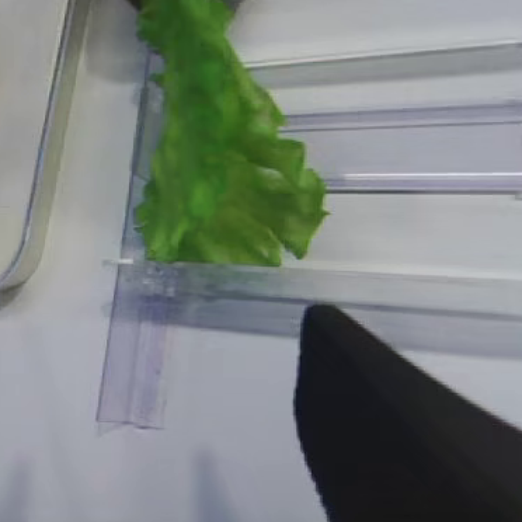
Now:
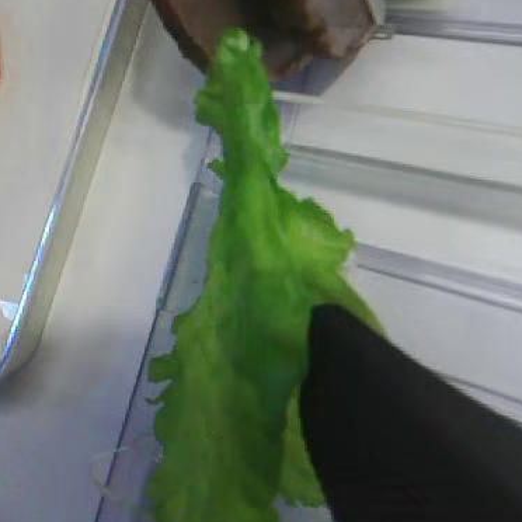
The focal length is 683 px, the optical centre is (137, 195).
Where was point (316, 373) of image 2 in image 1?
on the gripper
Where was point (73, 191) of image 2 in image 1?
[52, 139]
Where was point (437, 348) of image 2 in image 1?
[318, 167]
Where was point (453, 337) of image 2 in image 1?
[327, 157]
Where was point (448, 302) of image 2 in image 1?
[320, 137]
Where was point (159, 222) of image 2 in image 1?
[119, 146]
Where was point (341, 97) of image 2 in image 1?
[231, 35]
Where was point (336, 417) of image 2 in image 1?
on the gripper
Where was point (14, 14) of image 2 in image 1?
out of view
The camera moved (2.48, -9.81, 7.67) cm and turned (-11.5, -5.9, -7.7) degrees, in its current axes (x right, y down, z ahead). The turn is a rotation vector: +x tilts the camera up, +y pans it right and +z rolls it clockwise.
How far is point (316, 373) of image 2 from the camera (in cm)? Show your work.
In image 1: it moves with the camera, so can't triangulate
Estimated depth ≈ 11.3 cm
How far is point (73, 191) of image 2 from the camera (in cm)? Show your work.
In image 1: (52, 139)
Lens distortion: small
With the camera's turn undone = (52, 139) rotated by (11.5, 5.9, 7.7) degrees = (139, -9)
Parallax in y = -9 − 191 = -200 px
Pixels from centre = -9 − 195 = -204 px
Depth = (focal length × move down − pixels from centre × move ahead) ÷ parallax = (683 × (-9.81) − (-204) × 7.67) ÷ (-200) = (-6700.23 − (-1564.68)) ÷ (-200) = -5135.55 ÷ (-200) = 25.7 cm
